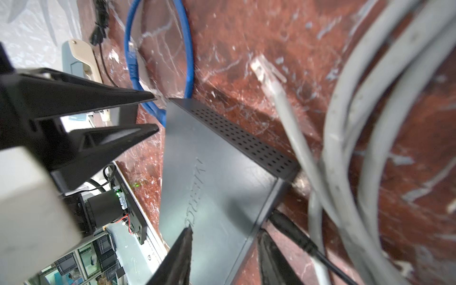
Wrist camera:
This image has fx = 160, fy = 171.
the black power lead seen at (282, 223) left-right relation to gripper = right
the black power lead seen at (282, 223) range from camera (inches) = 3
